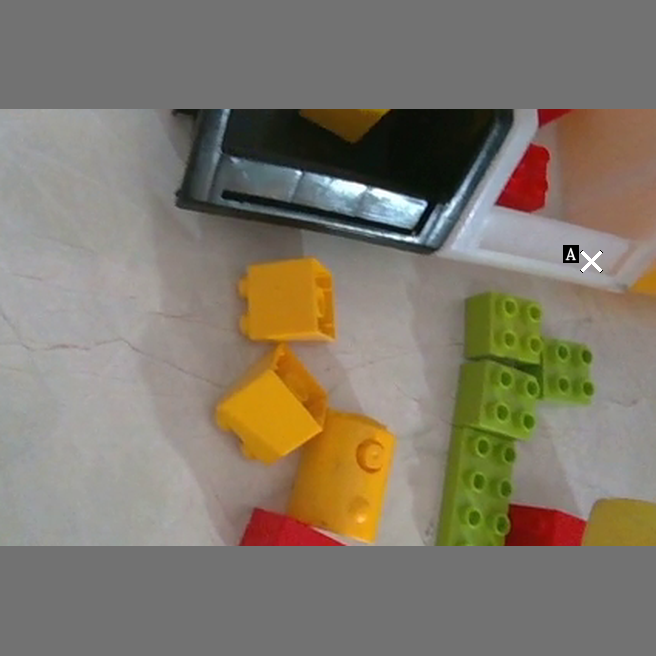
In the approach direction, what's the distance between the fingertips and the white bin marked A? approximately 210 millimeters
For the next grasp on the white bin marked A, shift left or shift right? right
